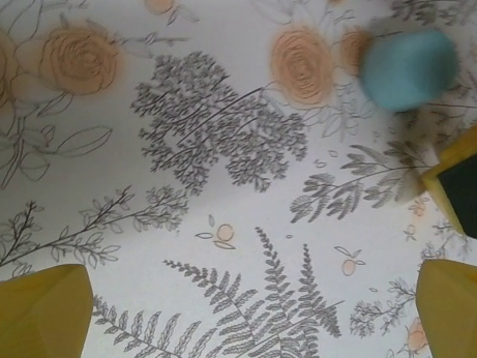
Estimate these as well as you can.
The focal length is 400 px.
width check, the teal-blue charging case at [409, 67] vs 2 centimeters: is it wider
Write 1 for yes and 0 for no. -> 1
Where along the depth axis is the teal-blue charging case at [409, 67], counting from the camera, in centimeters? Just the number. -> 20.5
